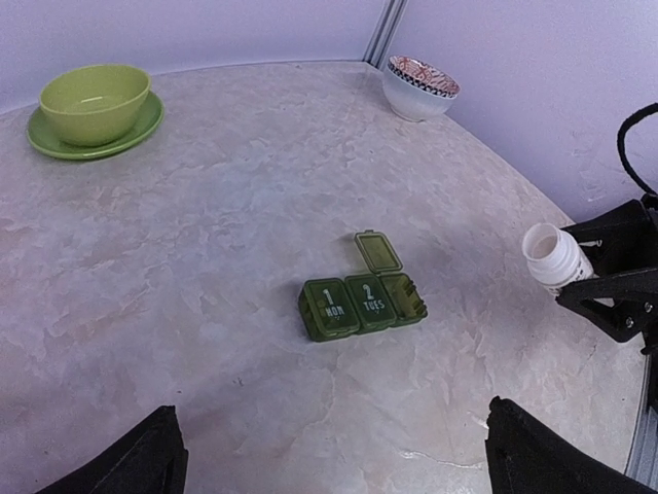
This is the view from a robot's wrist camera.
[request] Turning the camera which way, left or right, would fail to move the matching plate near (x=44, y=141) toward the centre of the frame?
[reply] Right
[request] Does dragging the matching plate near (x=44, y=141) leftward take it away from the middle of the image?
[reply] Yes
